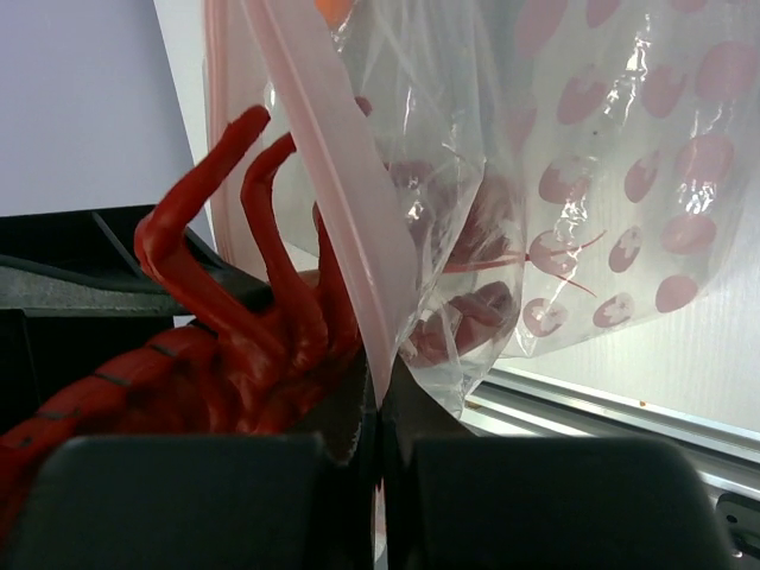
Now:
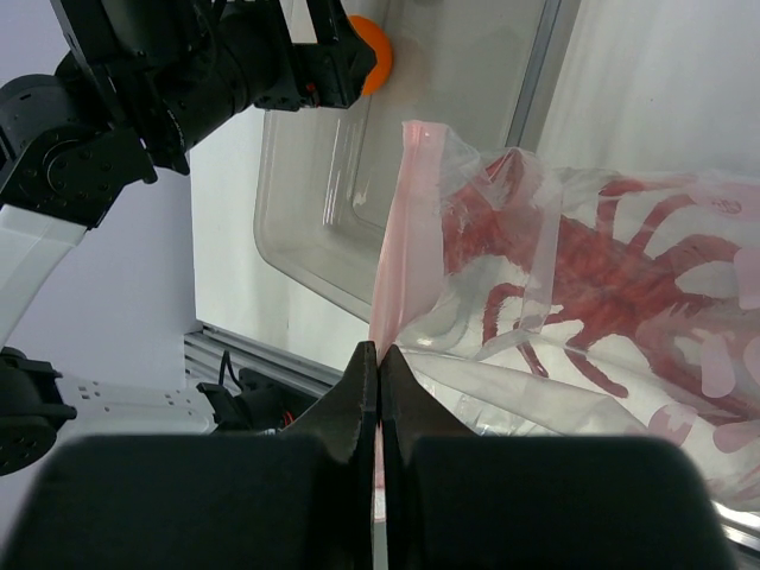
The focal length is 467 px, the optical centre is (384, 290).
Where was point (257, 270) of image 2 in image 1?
hidden
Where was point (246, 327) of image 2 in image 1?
hidden
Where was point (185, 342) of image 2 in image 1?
hidden
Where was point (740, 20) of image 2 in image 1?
out of view
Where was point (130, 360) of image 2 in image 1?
hidden
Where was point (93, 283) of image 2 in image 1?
hidden
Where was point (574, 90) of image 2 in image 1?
out of view
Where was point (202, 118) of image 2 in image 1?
moved
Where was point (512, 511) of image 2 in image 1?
on the gripper
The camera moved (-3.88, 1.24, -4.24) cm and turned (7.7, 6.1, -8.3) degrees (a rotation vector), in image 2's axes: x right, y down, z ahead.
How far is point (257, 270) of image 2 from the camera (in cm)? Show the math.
Same point in image 1: hidden, so can't triangulate
Depth ≈ 71.4 cm
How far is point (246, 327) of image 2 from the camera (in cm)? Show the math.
Same point in image 1: hidden, so can't triangulate
Depth ≈ 75.5 cm
